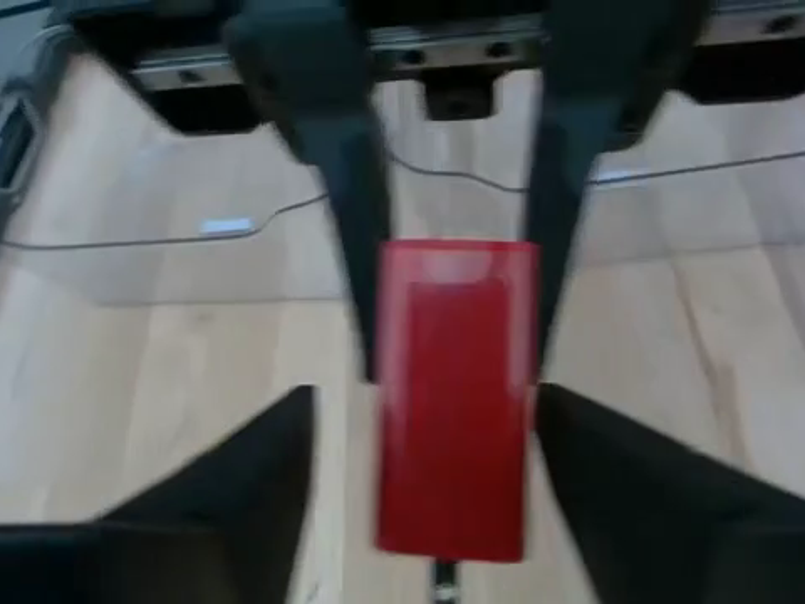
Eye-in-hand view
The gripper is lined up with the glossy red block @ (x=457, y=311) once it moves 0.2 inches to the right and 0.8 inches up.
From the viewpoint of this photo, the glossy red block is 4.0 inches away.
